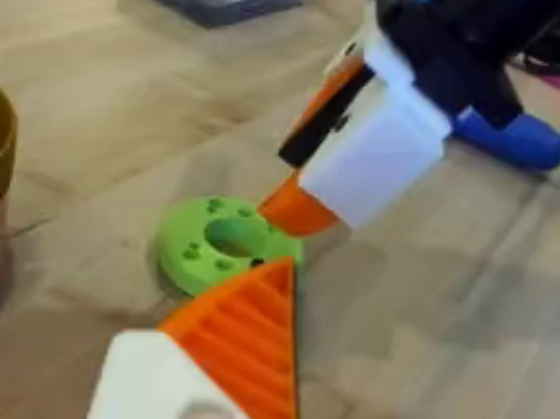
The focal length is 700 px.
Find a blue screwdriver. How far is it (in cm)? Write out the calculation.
Position in the image: (530, 145)
Opposite edges: (512, 165), (535, 118)
Span in the image = √((535 − 512)² + (165 − 118)²) = 52 px
Actual span ≈ 4.6 cm
Depth = focal length × actual span ÷ span in the image = 700 × 4.6 ÷ 52 = 61.9 cm
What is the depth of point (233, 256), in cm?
43.7
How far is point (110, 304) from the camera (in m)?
0.382
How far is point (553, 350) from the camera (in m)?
0.455
